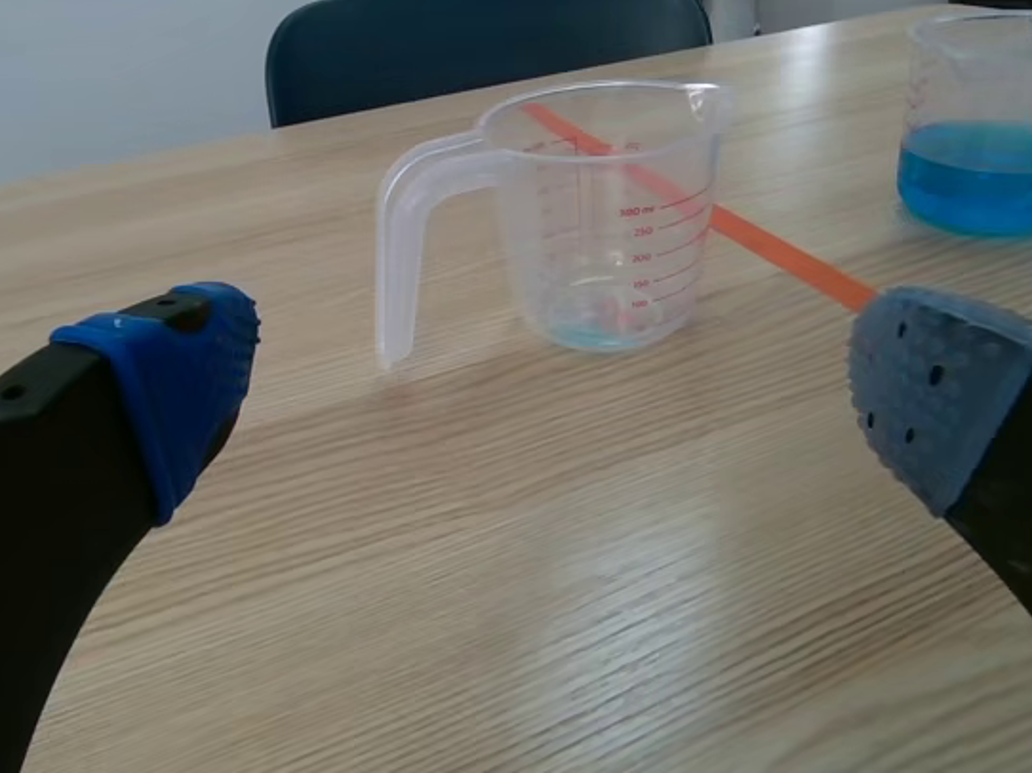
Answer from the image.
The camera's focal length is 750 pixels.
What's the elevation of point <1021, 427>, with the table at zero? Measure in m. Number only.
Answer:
0.116
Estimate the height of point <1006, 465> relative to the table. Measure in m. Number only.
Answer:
0.111
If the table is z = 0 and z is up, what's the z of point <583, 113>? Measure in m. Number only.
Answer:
0.080
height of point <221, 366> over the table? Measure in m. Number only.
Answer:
0.114
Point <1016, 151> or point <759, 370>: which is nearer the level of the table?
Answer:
point <759, 370>
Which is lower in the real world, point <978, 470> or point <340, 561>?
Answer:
point <340, 561>
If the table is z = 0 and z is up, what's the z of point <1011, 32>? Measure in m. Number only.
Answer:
0.080
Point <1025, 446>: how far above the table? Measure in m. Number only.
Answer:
0.114
